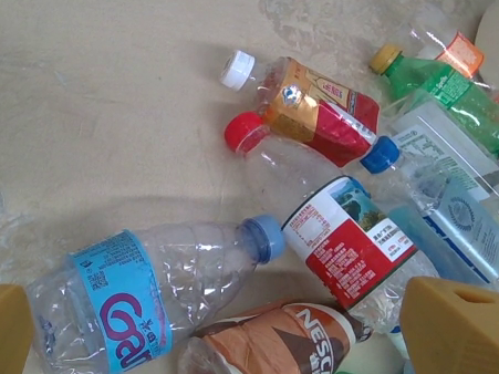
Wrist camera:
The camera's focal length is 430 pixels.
Q: gripper aperture needed for the light-blue label at x=115, y=268?
1. 35 millimeters 2. 57 millimeters 3. 149 millimeters 4. 92 millimeters
A: 1
Q: Please tell me how long the light-blue label at x=115, y=268 is.
1. 67 millimeters 2. 106 millimeters
A: 1
